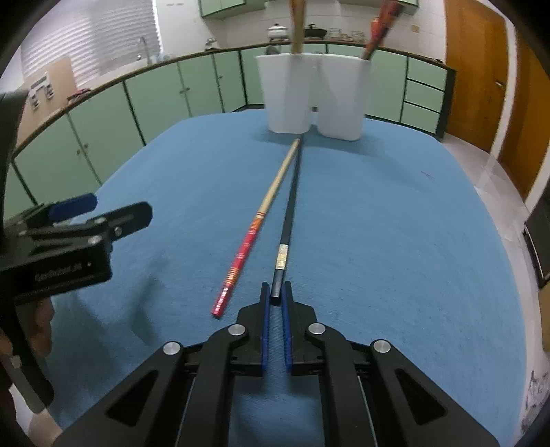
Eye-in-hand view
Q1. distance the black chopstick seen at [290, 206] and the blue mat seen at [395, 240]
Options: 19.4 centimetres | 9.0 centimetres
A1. 9.0 centimetres

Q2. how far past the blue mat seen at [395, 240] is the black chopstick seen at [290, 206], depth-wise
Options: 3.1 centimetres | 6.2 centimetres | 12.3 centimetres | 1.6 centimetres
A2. 3.1 centimetres

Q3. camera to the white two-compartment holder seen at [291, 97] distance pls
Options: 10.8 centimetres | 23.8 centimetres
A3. 23.8 centimetres

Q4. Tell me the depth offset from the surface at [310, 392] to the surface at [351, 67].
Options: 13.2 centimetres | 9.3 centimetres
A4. 9.3 centimetres

